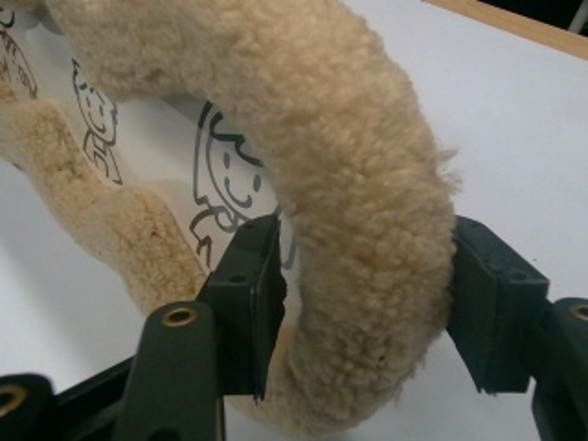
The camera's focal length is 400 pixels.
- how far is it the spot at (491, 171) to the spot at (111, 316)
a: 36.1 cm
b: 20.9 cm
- b
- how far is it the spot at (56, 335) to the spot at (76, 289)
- 2.0 cm.
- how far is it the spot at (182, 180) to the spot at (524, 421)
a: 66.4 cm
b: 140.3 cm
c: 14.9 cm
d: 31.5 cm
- c
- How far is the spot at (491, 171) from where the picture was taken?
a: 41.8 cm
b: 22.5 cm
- b
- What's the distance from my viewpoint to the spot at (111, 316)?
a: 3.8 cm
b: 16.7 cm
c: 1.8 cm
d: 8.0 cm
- b
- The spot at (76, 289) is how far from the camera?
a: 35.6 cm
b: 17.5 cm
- b
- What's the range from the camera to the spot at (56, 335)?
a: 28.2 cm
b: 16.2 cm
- b
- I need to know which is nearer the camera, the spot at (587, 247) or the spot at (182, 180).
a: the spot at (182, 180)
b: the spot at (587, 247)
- a
